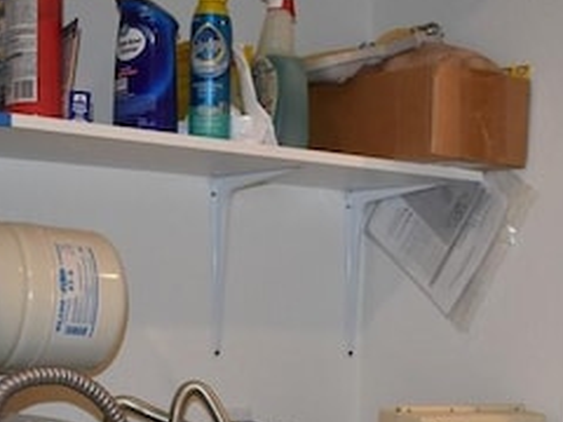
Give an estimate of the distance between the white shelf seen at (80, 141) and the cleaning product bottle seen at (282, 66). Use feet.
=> A string stretched from the white shelf seen at (80, 141) to the cleaning product bottle seen at (282, 66) would measure 1.4 feet.
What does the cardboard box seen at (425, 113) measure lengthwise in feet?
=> The longest visible dimension of the cardboard box seen at (425, 113) is 1.2 feet.
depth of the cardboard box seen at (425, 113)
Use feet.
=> Seen from the camera, the cardboard box seen at (425, 113) lies at a depth of 8.6 feet.
